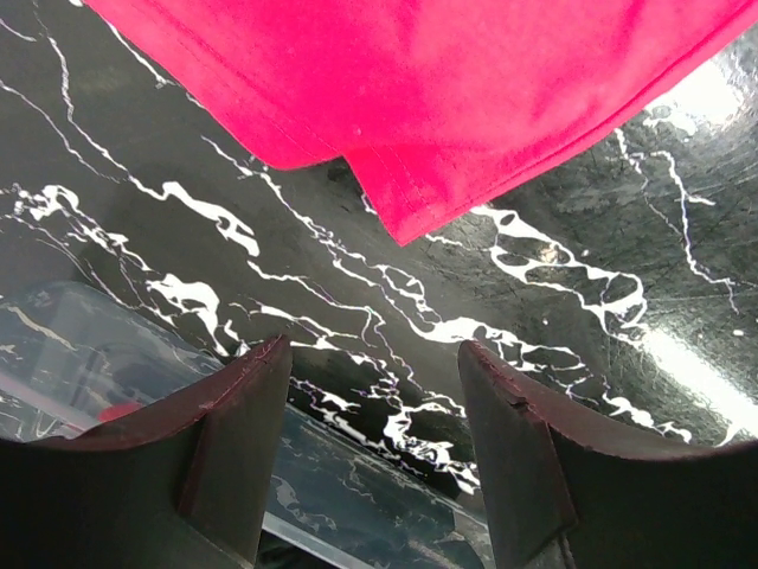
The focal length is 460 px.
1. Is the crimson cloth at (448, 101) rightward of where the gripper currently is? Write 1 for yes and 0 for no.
1
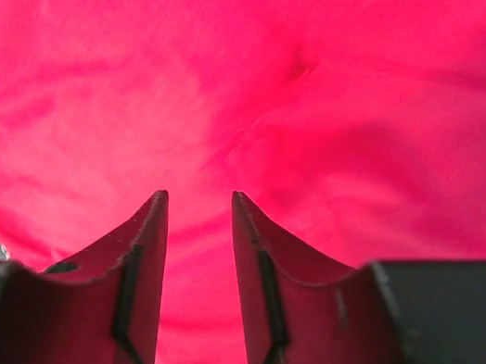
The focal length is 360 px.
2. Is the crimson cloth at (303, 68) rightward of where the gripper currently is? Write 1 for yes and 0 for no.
1
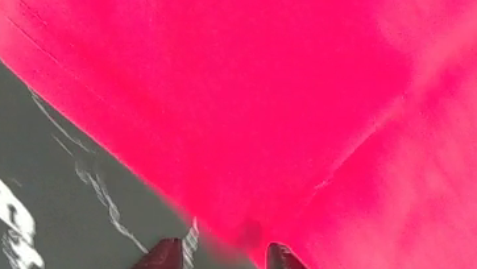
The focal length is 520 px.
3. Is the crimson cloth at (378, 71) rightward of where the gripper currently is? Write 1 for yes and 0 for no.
1
